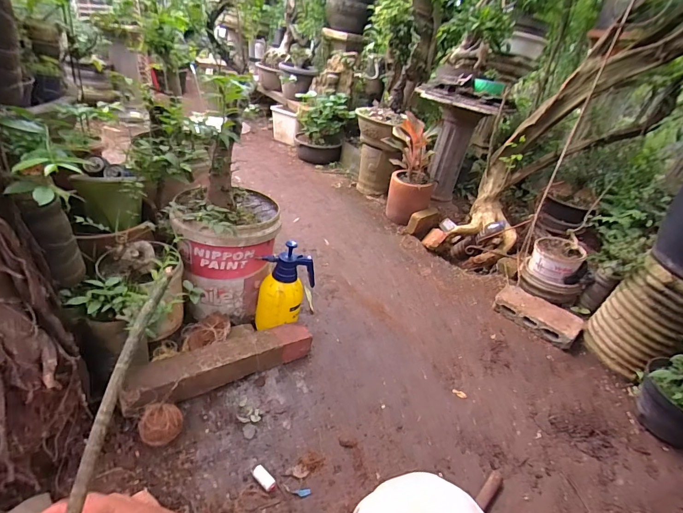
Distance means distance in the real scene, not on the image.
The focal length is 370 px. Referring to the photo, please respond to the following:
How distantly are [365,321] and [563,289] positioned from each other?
76.3cm

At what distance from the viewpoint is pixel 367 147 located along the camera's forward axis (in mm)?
1925

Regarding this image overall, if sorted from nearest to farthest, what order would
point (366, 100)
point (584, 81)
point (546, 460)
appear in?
point (546, 460), point (584, 81), point (366, 100)

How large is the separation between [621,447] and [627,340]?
1.059 ft

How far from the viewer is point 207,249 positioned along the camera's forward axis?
3.212ft

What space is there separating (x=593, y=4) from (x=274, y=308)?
6.041 ft

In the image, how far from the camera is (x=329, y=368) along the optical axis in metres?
1.075

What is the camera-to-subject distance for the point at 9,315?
55.5cm

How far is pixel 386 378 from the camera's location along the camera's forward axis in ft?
3.521

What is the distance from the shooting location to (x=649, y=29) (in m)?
1.129

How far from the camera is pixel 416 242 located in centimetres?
173.6

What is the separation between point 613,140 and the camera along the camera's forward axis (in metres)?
1.362

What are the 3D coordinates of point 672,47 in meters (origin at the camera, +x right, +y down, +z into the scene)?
(0.891, -0.563, 0.986)

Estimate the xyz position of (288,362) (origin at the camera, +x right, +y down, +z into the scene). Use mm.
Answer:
(-153, 307, 1058)

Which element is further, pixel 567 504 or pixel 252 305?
pixel 252 305

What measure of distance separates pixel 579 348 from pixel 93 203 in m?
1.543

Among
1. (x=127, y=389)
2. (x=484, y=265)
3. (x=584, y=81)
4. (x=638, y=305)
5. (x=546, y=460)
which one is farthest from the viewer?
(x=484, y=265)

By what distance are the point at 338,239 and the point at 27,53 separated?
1179 mm

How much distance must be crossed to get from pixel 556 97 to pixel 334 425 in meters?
1.317

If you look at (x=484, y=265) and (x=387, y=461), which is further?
(x=484, y=265)

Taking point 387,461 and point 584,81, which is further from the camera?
point 584,81

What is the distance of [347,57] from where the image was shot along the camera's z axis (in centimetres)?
214.4

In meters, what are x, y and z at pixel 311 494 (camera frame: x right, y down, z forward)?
(-0.064, 0.509, 0.784)
